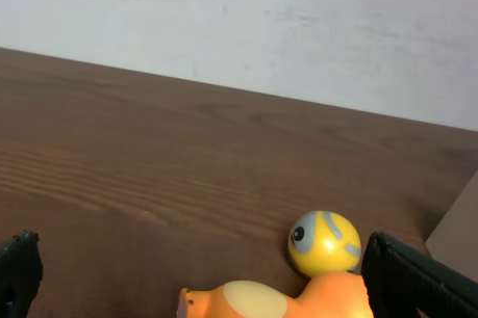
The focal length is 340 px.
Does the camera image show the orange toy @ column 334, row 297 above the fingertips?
Nope.
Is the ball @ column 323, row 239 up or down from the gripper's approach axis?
Down.
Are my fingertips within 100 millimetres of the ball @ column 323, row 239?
Nope.
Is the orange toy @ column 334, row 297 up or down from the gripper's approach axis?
Down.
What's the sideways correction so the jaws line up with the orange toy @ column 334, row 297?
Right: 8.8 centimetres.
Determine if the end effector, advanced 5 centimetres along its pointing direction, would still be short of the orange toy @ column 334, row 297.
Yep.
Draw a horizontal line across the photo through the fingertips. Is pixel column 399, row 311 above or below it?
Below.
